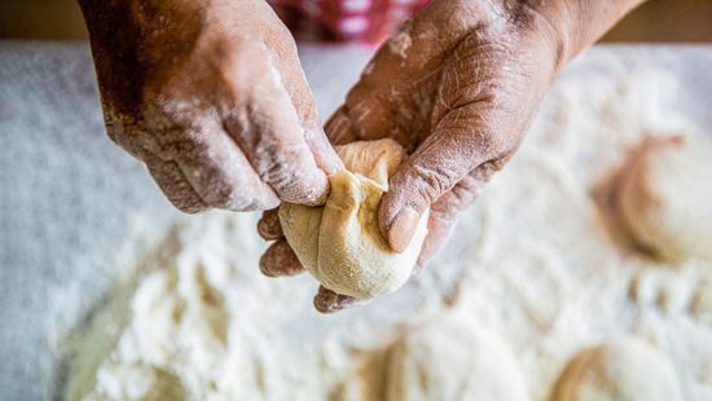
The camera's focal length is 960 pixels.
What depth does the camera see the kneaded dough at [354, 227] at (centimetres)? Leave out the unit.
41.7

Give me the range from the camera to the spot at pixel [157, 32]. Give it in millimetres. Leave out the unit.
376

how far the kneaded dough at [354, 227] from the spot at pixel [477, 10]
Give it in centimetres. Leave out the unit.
11.9

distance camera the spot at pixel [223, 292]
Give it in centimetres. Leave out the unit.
54.5

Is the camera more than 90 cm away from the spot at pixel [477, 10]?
no

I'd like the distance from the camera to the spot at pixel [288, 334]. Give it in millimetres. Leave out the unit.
550

